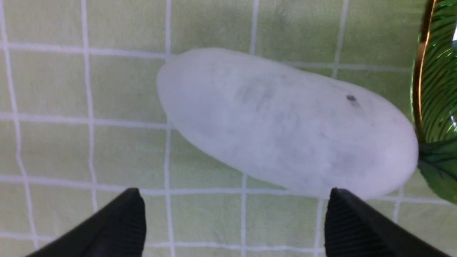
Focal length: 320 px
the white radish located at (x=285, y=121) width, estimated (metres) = 0.054
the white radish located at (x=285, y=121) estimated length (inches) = 4.9
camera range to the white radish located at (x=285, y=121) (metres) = 0.139
